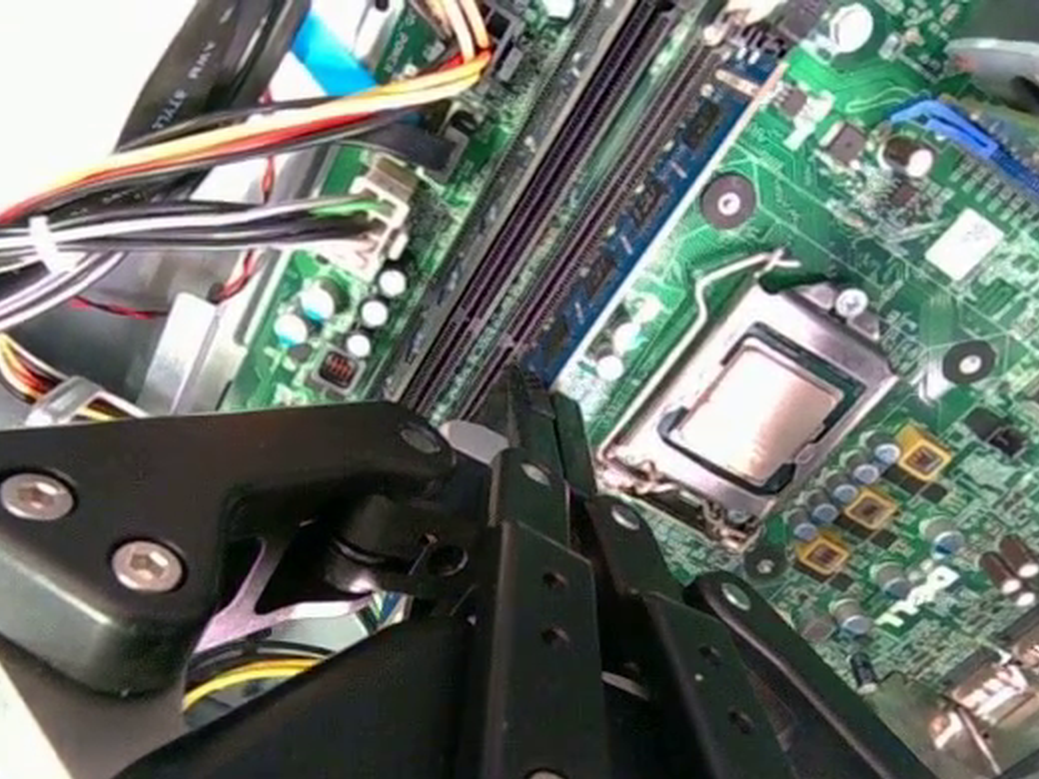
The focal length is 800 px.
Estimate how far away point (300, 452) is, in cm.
10.2
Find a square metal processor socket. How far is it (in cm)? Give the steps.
Location: (732, 430)
Opposite edges: (716, 465), (800, 366)
Size in pixels = √((800 − 716)² + (465 − 366)²) = 130 px
True size ≈ 3.2 cm
Depth = focal length × true size / size in pixels = 800 × 3.2 / 130 = 19.7 cm
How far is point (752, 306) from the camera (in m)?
0.18
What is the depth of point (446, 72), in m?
0.13
